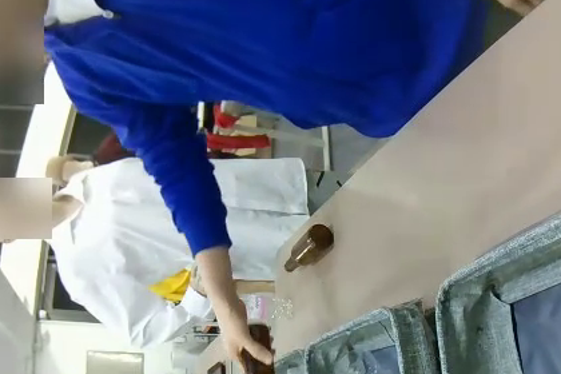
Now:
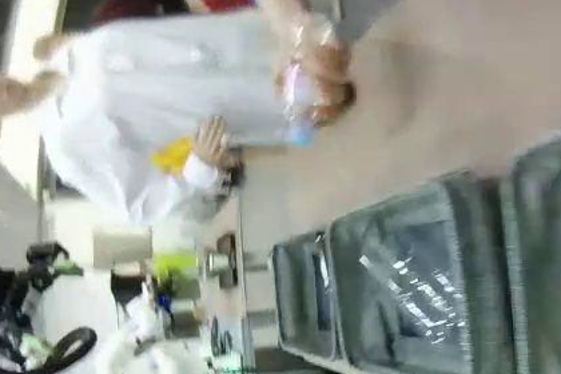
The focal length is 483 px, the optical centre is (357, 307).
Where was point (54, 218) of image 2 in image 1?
[49, 338]
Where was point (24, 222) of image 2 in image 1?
[21, 337]
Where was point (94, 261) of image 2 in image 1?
out of view
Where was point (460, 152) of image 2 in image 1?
[413, 287]
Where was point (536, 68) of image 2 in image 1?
[468, 213]
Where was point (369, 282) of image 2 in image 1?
out of view
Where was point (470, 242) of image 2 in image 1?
[413, 357]
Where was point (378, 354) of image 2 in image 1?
out of view
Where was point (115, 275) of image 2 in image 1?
out of view
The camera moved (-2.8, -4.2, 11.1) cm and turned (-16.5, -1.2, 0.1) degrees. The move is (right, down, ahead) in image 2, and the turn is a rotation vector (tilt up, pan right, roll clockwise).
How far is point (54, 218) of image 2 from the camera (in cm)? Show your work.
In image 1: (49, 338)
Lens distortion: too large to triangulate
Estimated depth ≈ 482.9 cm
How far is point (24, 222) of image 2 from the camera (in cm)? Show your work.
In image 1: (21, 337)
Lens distortion: too large to triangulate
Estimated depth ≈ 417.2 cm
